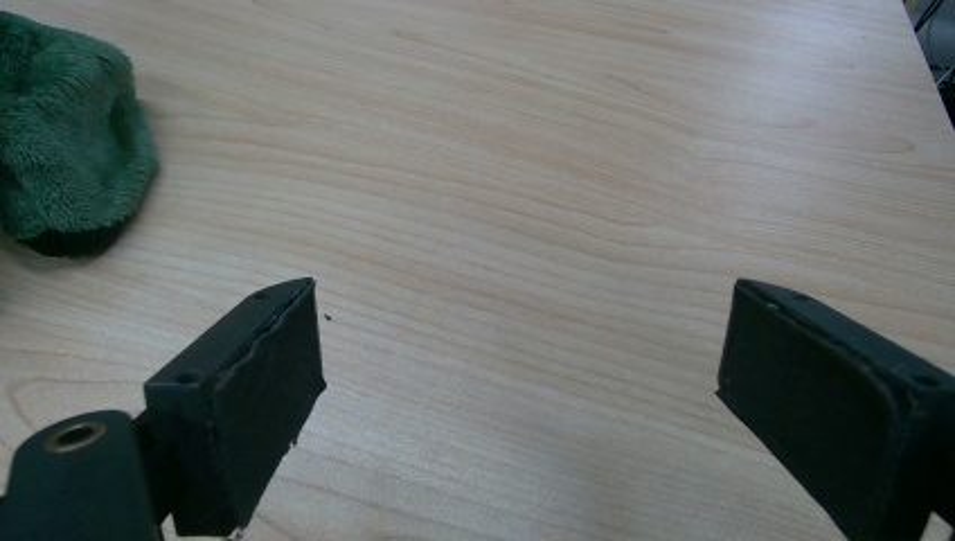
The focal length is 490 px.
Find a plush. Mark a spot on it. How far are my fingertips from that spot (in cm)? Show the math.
Where the fingertips would meet: at (515, 298), depth ≈ 11.2 cm
Plush: at (68, 136), depth ≈ 16.0 cm
Forward = object depth − fingertip depth = 16.0 − 11.2 = 4.8 cm
Right of the fingertips ≈ -14.3 cm
Down from the fingertips ≈ -5.1 cm
Total distance = √(forward² + right² + down²) = √(4.8² + (-14.3)² + (-5.1)²) = 15.9 cm
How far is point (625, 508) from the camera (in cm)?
12.4
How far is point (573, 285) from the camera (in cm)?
16.6
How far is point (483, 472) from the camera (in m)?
0.129
